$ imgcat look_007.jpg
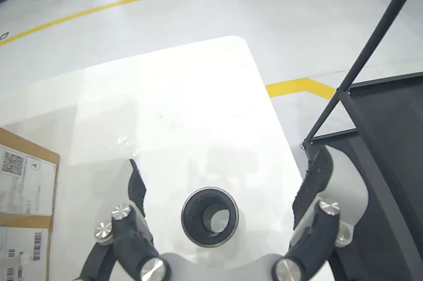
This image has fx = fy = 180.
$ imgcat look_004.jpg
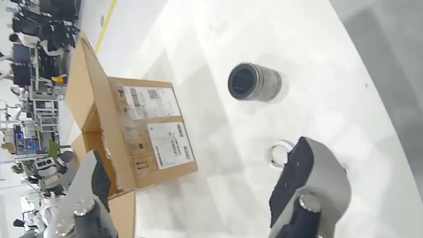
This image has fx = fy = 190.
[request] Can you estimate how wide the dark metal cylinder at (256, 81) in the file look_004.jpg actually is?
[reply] Approximately 4.7cm.
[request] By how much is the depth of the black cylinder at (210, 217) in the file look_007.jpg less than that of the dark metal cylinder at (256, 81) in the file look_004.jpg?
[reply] 3.5cm.
